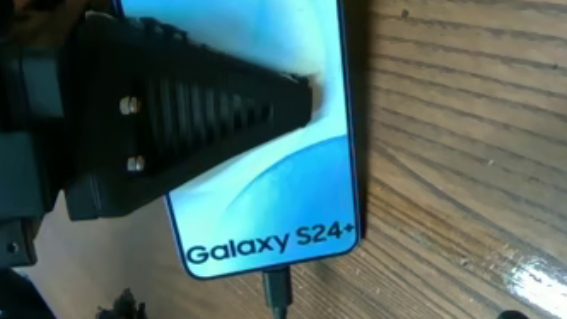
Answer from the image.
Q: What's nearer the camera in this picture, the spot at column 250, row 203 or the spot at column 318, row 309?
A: The spot at column 250, row 203
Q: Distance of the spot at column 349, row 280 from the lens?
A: ~10.1 inches
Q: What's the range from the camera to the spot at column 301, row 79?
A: ~8.0 inches
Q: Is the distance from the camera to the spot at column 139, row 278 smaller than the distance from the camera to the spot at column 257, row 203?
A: Nope
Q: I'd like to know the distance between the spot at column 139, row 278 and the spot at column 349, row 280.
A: ~9.9 inches
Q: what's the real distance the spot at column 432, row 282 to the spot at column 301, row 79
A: ~3.8 inches
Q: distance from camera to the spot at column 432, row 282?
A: ~8.6 inches
